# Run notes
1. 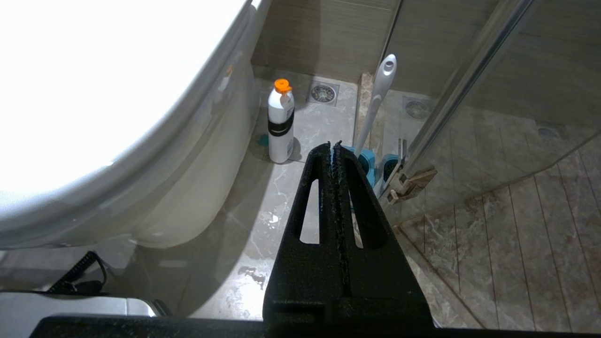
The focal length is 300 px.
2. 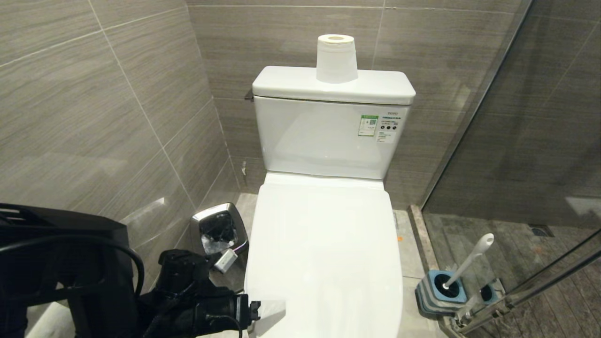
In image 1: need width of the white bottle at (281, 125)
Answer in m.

about 0.056 meters

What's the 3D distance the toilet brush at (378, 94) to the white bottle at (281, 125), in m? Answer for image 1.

about 0.259 meters

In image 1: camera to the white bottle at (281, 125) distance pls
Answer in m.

about 0.652 meters

